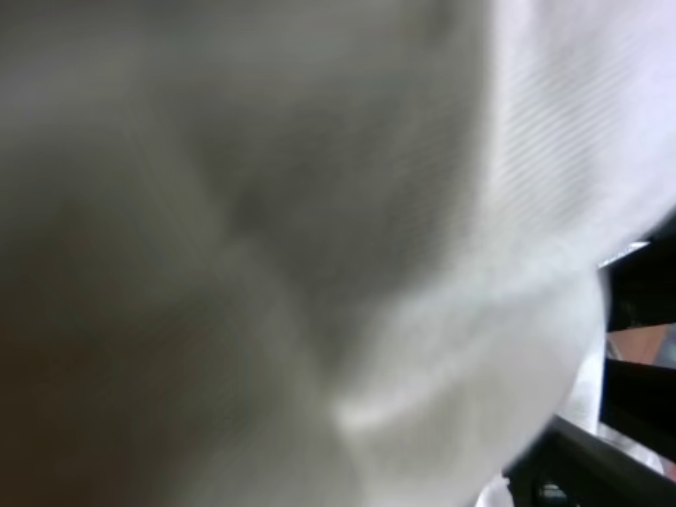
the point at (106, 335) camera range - 9.5cm
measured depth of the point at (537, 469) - 8.6cm
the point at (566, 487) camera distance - 7.9cm
